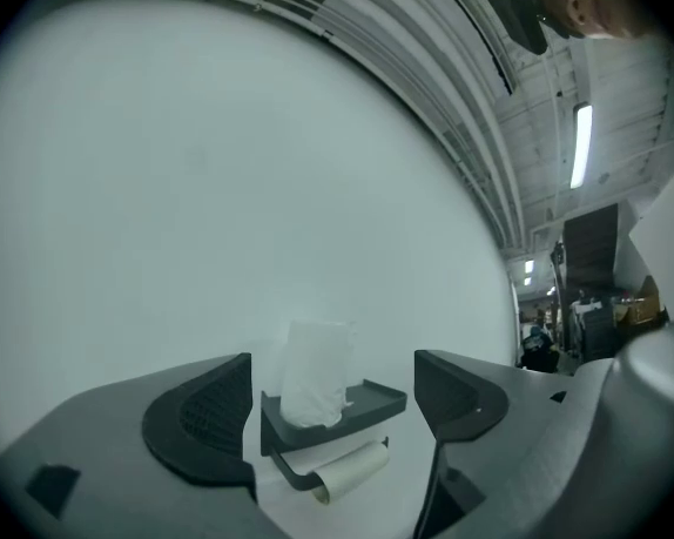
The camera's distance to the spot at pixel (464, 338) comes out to 61 centimeters.
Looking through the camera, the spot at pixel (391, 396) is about 21 centimeters away.
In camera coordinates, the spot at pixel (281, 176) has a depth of 27 centimeters.
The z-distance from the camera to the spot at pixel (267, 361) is 19 centimeters.
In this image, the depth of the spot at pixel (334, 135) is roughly 39 centimeters.
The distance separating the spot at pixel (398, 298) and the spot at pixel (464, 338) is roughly 50 centimeters.
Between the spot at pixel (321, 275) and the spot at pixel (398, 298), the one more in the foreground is the spot at pixel (321, 275).
